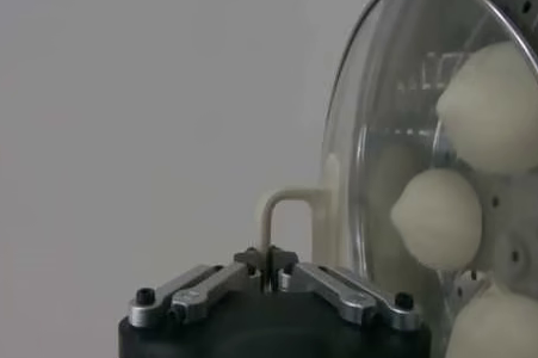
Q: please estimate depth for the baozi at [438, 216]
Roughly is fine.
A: ~269 mm
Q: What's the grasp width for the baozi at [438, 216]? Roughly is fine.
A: ~66 mm
